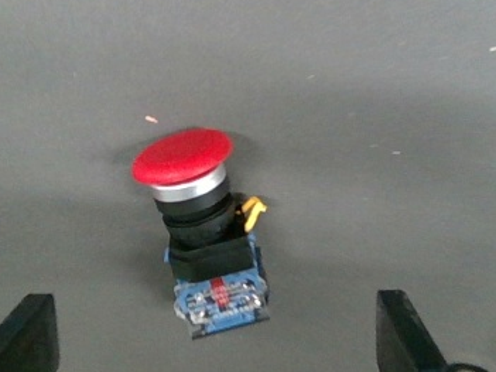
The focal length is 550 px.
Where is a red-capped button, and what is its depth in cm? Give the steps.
Position in the image: (181, 157)
Edge pixels: (132, 174), (230, 141)
Apparent size = sqrt((230 - 132)**2 + (174 - 141)**2) = 103 px
Real size ~ 3.9 cm
Depth = focal length * real size / apparent size = 550 * 3.9 / 103 = 20.8 cm
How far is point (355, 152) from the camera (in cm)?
23.5
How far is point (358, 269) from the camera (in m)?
0.25
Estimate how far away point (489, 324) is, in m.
0.26
